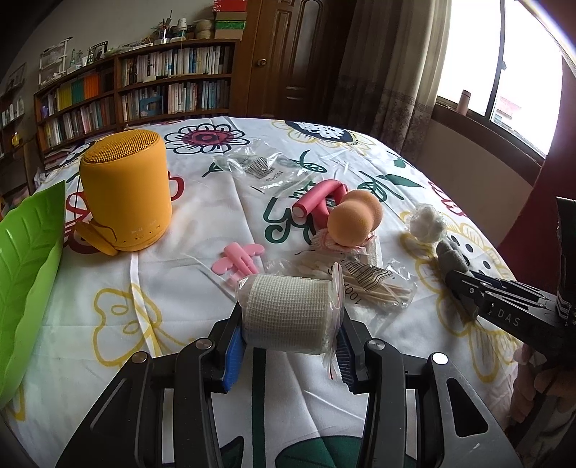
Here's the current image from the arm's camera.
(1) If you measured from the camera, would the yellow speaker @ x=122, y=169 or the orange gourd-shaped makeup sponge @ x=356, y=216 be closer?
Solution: yellow speaker
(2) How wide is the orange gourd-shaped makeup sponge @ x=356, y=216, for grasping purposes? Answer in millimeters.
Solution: 31
